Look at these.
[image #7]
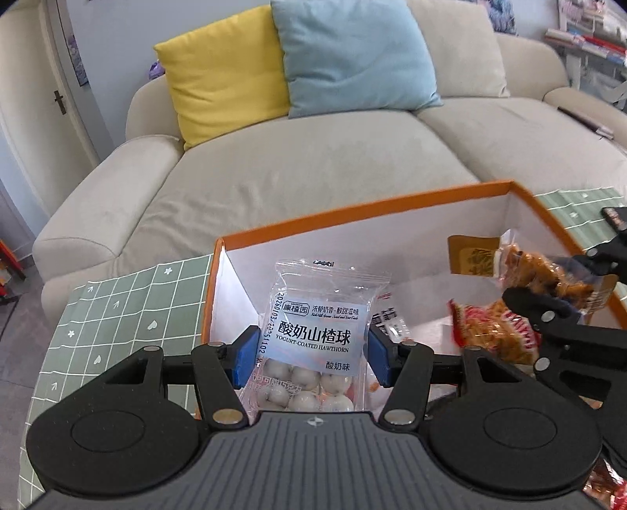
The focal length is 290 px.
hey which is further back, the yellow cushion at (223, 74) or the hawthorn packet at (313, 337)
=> yellow cushion
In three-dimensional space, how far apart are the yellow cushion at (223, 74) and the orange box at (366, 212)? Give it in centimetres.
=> 76.6
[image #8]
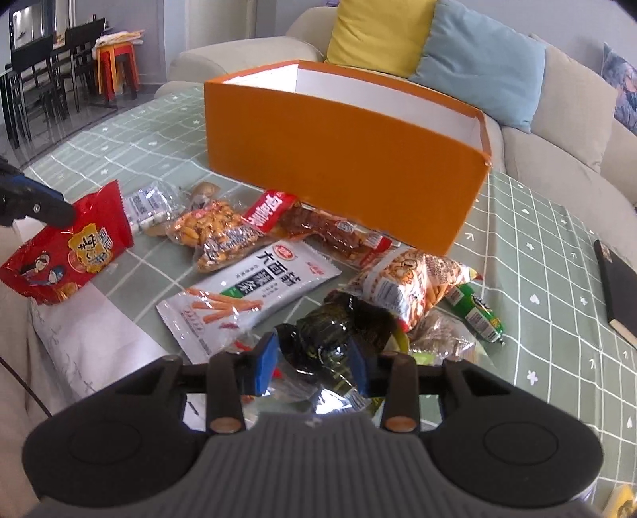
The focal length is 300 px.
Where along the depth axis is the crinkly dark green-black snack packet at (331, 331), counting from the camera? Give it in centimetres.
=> 16.5
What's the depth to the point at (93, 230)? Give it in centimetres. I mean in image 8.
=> 18.8
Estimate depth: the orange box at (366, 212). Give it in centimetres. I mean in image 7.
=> 24.4
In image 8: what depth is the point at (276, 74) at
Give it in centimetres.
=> 36.2
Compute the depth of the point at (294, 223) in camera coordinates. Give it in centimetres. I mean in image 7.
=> 24.1
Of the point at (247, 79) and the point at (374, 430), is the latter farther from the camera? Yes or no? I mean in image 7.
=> No
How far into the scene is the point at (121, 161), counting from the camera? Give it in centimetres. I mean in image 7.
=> 69.3
